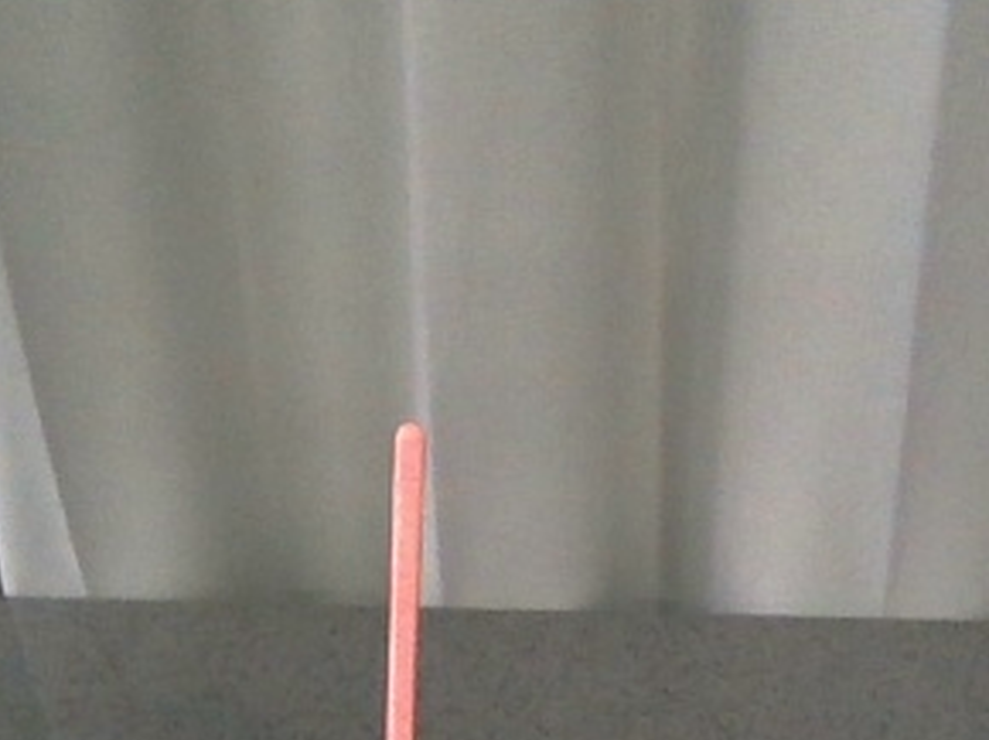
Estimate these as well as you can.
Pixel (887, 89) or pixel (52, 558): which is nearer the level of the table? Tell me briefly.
It's pixel (52, 558).
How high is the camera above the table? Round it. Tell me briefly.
It's 36 cm up.
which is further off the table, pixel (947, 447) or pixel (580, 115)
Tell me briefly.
It's pixel (580, 115).
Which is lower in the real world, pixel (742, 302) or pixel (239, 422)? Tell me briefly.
Pixel (239, 422) is lower.
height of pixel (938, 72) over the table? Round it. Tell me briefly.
It's 25 cm up.
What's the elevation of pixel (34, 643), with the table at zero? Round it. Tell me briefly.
Its height is 0 cm.
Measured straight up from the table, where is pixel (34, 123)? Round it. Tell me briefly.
It's 23 cm up.
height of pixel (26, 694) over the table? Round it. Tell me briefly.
Its height is 0 cm.
